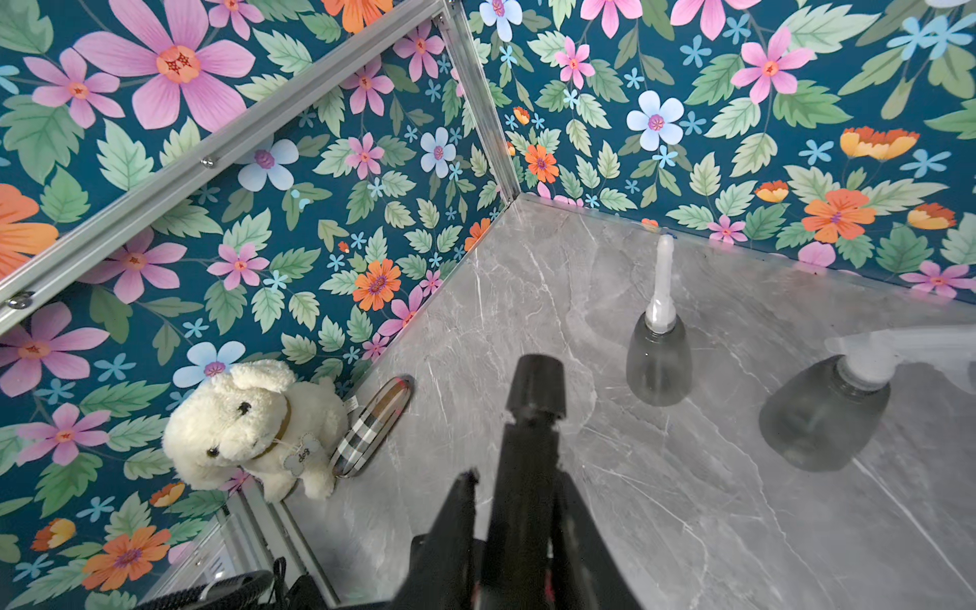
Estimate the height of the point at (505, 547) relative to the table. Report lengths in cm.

It's 41 cm up.

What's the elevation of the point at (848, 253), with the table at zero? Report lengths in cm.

Its height is 3 cm.

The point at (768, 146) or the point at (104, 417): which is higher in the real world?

It's the point at (104, 417).

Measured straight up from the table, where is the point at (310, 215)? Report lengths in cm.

It's 25 cm up.

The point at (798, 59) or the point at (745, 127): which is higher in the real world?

The point at (798, 59) is higher.

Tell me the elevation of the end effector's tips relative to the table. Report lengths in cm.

The tips are 39 cm up.

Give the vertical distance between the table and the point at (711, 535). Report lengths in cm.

Its height is 0 cm.

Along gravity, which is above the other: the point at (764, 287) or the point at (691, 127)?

It's the point at (691, 127).

